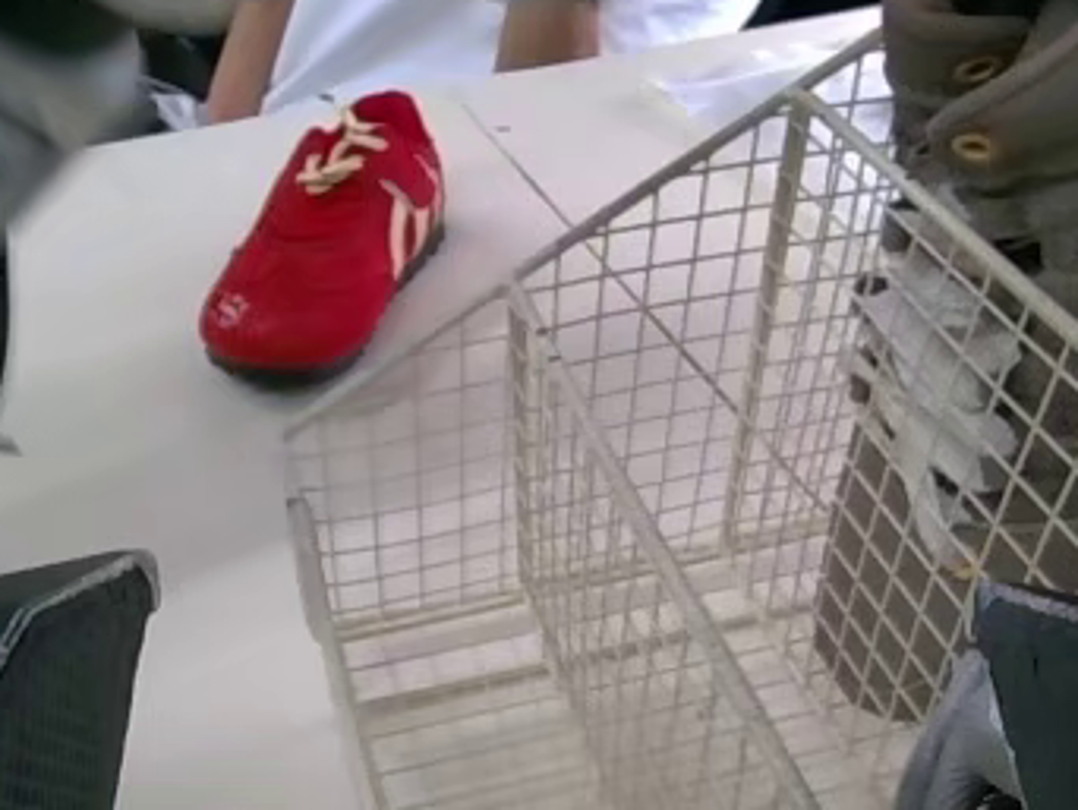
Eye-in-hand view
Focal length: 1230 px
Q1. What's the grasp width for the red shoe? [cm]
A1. Roughly 6.8 cm.

